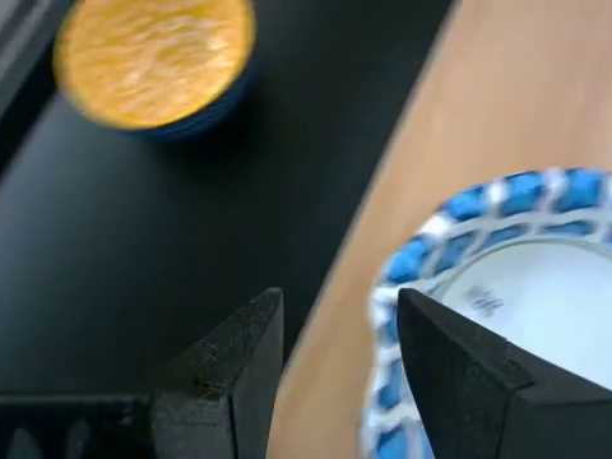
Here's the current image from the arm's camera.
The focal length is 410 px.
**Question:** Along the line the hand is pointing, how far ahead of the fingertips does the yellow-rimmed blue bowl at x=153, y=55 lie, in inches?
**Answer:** 9.2

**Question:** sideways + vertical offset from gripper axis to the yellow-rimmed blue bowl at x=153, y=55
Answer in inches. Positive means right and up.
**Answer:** [-4.8, 3.0]

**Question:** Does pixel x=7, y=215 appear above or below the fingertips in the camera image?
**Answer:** above

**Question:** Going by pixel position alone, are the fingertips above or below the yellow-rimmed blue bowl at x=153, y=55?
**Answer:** below

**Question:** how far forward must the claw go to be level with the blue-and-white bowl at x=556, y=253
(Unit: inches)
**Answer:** 3.1

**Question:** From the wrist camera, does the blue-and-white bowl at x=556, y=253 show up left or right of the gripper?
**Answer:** right

